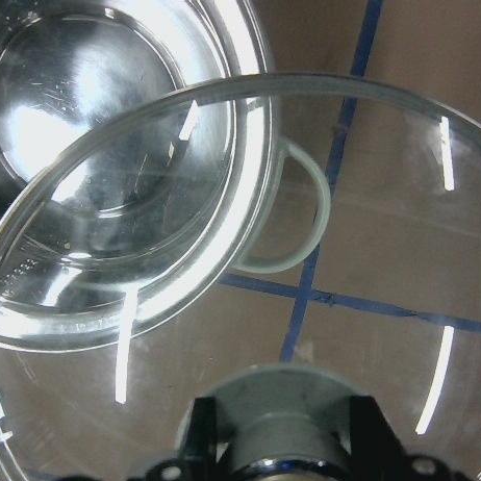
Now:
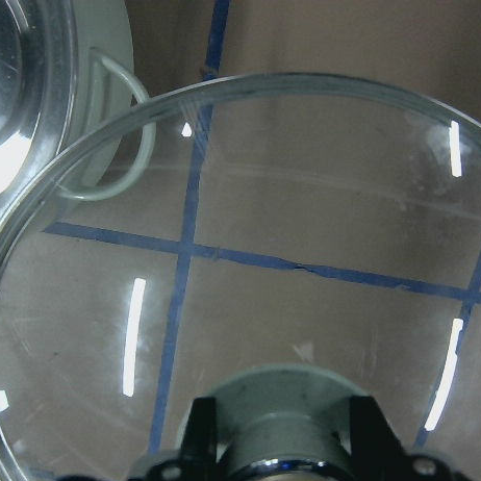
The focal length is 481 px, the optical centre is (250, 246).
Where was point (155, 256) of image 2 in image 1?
[276, 301]
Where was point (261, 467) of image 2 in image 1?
moved
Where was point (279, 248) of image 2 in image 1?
[395, 296]
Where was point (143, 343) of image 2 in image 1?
hidden
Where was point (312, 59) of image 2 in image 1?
hidden
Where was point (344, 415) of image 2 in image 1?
on the gripper
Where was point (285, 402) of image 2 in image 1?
moved
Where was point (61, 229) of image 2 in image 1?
hidden
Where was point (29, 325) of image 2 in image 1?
[161, 365]
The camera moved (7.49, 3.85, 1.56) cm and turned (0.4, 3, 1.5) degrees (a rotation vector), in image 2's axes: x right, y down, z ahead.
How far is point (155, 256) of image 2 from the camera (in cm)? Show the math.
In image 1: (276, 301)
Lens distortion: small
Corrected for the turn = (276, 301) rotated by (-0.4, -3, -1.5) degrees = (252, 304)
Disparity in x = 252 − 155 = 97 px
Pixels from centre = 252 − 250 = 2 px
Depth = (focal length × move right − pixels from centre × move ahead) / disparity = (481 × 7.49 − 2 × 1.56) / 97 = (3602.69 − 3.12) / 97 = 3599.57 / 97 = 37.1 cm
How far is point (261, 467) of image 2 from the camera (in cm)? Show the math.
In image 1: it moved, so can't triangulate
Depth ≈ 12.1 cm
